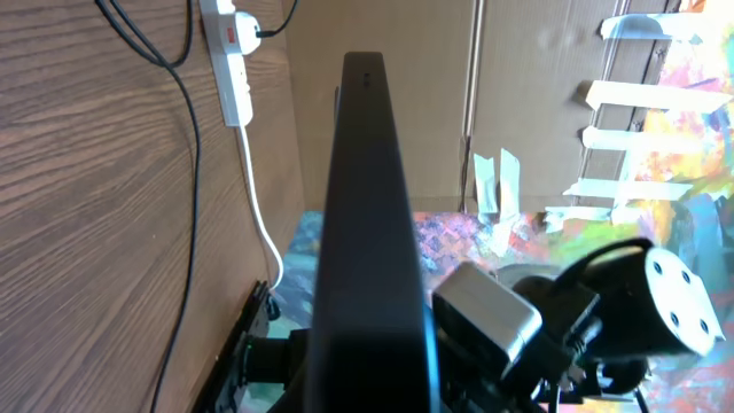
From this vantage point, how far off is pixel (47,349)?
I'd estimate 26.3 centimetres.
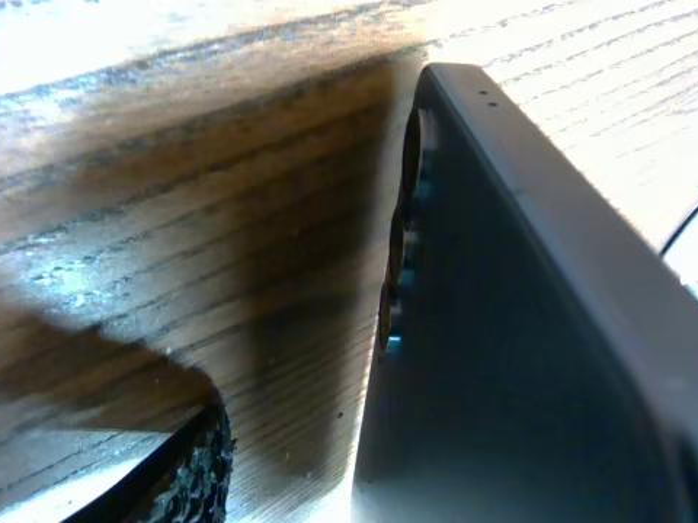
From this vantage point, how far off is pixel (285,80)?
I'd estimate 6.5 centimetres.
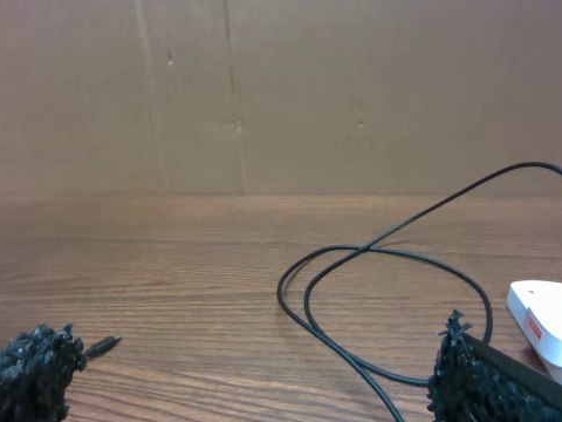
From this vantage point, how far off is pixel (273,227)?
I'd estimate 54.2 centimetres.
